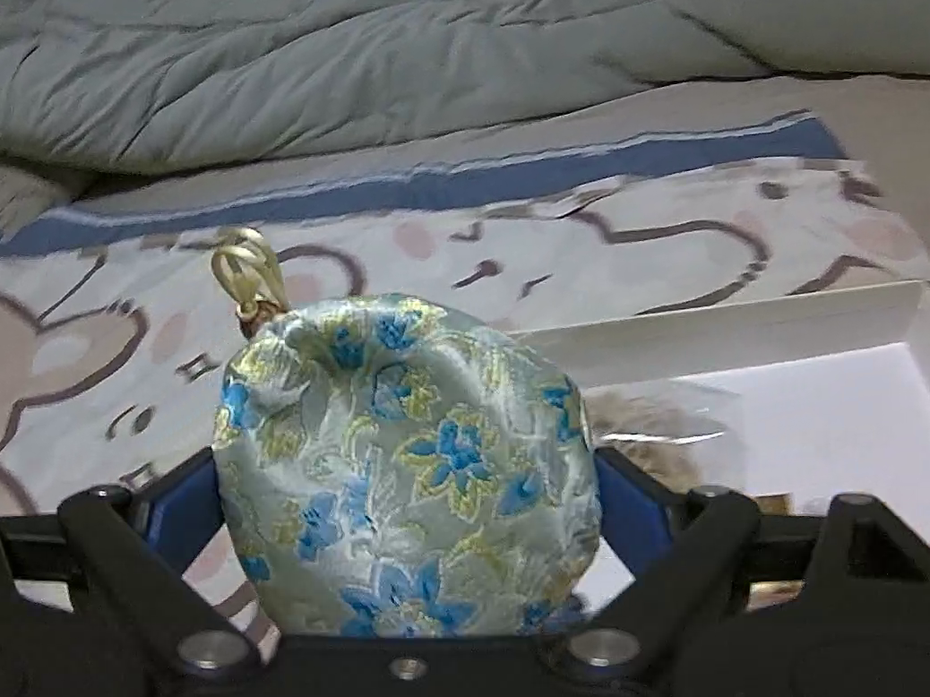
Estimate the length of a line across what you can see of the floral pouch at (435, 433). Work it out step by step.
Actual span ~ 7.1 cm
Endpoints: (213, 435), (589, 433)
Span in the image = sqrt((589 - 213)**2 + (435 - 433)**2) = 376 px
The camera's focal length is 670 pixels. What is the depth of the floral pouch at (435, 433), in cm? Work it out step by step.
Depth = focal length * actual span / span in the image = 670 * 7.1 / 376 = 12.7 cm
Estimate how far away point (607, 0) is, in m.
0.674
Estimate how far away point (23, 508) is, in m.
0.396
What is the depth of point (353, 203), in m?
0.603
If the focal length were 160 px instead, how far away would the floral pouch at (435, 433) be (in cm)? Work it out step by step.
Depth = focal length * actual span / span in the image = 160 * 7.1 / 376 = 3.0 cm
